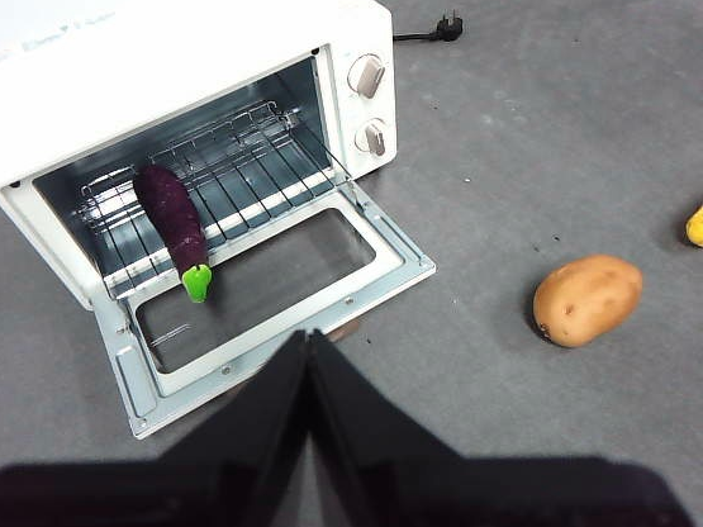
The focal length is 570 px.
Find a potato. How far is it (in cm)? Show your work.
Location: (588, 300)
Endpoints: (535, 325), (639, 269)
Span in the image = sqrt((639 - 535)^2 + (325 - 269)^2) = 118 px
Actual span ≈ 9.4 cm
Depth = focal length * actual span / span in the image = 570 * 9.4 / 118 = 45.4 cm
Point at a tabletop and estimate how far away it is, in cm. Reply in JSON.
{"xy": [526, 143], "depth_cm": 65.7}
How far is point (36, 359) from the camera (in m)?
0.572
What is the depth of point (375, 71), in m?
0.521
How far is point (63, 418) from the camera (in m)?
0.526
